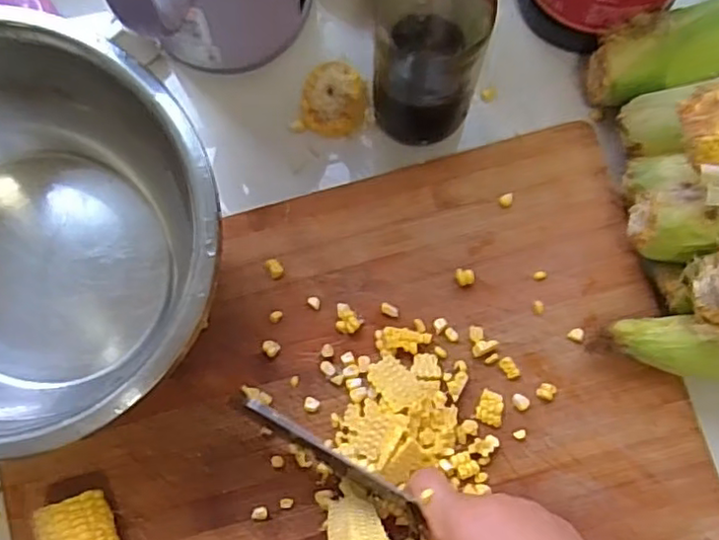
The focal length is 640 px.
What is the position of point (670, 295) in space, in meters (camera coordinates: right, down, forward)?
(0.198, 0.020, 0.417)

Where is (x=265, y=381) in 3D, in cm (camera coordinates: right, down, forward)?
(-6.4, 7.7, 42.4)

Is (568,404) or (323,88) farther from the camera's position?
(323,88)

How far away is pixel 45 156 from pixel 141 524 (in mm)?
251

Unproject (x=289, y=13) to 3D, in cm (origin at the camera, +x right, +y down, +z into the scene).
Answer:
(-5.0, -17.4, 47.9)

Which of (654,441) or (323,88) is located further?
(323,88)

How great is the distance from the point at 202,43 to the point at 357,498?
12.62 inches

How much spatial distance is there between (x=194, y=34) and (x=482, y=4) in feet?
0.631

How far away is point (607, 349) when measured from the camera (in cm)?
40.8

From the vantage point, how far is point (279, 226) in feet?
1.487

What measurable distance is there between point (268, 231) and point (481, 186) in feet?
0.493

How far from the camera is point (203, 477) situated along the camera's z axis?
404 millimetres

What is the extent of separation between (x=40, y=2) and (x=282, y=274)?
0.900 feet

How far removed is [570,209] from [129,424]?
333mm

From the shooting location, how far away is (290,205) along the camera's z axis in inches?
18.08

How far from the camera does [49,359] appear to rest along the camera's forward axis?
0.419 metres

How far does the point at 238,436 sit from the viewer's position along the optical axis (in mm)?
412

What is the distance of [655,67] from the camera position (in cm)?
45.4

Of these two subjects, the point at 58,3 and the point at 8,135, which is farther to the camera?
the point at 58,3

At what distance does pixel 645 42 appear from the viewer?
452 millimetres

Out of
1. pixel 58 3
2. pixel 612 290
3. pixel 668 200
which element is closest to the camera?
pixel 668 200

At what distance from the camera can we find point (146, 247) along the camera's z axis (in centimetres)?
44.7

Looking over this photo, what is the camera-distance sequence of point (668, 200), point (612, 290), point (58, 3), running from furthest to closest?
1. point (58, 3)
2. point (612, 290)
3. point (668, 200)
